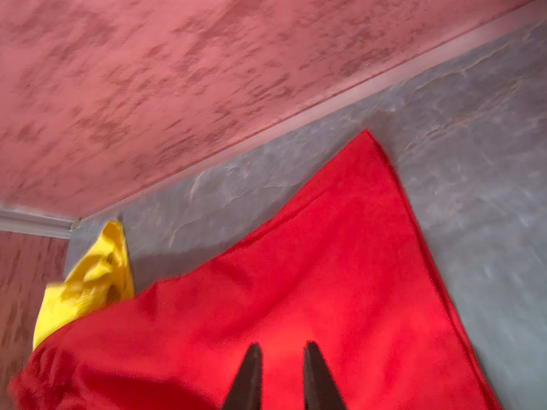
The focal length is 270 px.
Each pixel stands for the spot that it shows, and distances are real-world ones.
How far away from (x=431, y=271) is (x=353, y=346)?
82 mm

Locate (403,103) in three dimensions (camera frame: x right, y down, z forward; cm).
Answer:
(11.8, -8.7, 24.5)

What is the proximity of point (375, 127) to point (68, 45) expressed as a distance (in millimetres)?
277

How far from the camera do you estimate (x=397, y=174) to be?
234 mm

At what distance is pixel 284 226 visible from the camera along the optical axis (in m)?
0.276

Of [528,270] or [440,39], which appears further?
[440,39]

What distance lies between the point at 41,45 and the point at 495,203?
1.231ft

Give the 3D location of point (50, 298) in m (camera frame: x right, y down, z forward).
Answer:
(-0.373, 0.147, 0.461)

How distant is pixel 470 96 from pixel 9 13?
358 mm

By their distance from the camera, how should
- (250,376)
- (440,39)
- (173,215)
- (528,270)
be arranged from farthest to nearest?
(173,215), (440,39), (528,270), (250,376)

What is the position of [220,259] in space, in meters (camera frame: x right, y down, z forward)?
(-0.061, 0.058, 0.313)

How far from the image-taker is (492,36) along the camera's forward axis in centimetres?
21.4

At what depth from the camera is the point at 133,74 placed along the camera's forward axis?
265 mm

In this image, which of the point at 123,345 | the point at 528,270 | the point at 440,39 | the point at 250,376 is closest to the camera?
the point at 250,376

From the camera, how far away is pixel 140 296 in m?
0.350

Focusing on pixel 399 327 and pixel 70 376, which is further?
pixel 70 376

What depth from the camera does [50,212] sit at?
24.19 inches

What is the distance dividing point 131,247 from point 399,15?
47.3 cm

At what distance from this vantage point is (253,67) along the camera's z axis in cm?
26.8

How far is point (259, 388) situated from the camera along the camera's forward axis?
0.078 metres

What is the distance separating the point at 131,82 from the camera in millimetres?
274

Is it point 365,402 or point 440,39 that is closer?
point 365,402

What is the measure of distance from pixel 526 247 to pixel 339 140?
16.6cm
